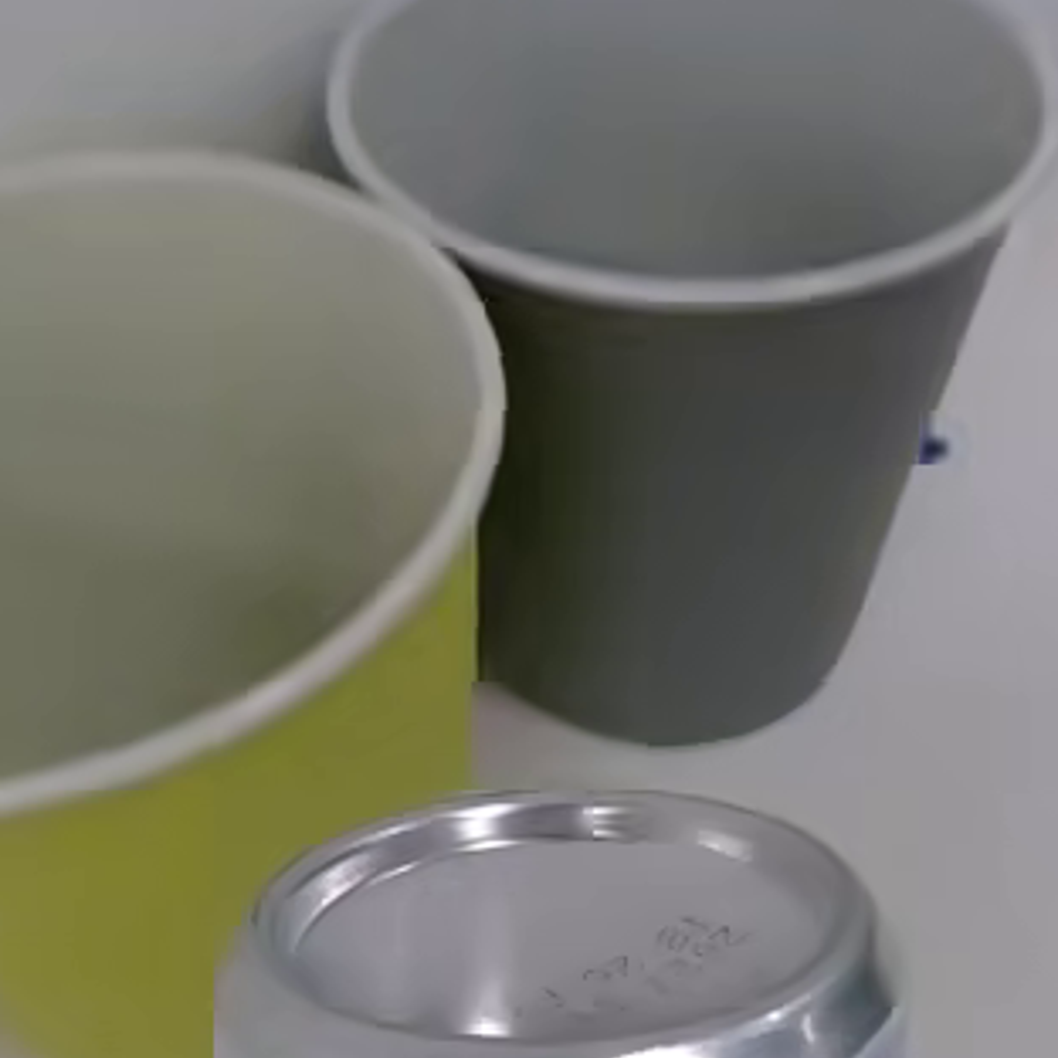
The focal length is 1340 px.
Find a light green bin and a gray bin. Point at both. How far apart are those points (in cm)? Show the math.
Light green bin: pixel (100, 612), depth ≈ 44.8 cm
Gray bin: pixel (693, 310), depth ≈ 32.4 cm
Difference in the image plane ≈ 20.1 cm
Depth difference = 44.8 - 32.4 = 12.4 cm
Straight-line distance = √(difference in the image plane² + depth difference²) = √(20.1² + 12.4²) = 23.6 cm
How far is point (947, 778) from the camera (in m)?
0.509
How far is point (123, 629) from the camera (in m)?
0.457
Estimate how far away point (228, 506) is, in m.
0.427
